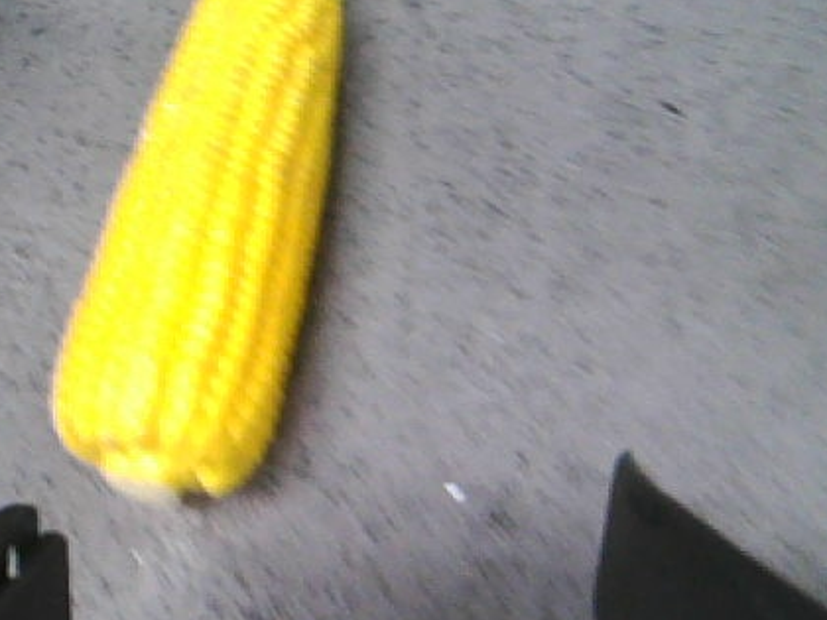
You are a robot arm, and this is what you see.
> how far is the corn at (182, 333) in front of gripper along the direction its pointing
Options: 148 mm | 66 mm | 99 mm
99 mm
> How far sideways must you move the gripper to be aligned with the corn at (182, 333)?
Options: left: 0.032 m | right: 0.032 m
left: 0.032 m
